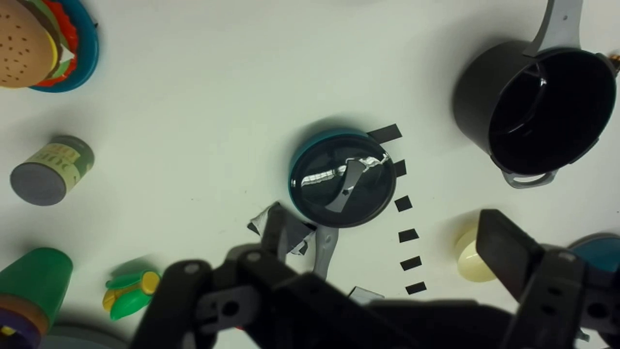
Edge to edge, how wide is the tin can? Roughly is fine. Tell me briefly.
Edge to edge, the tin can spans 45 mm.
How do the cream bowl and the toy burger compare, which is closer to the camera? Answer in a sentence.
Of the cream bowl and the toy burger, the one in front from the camera's view is the toy burger.
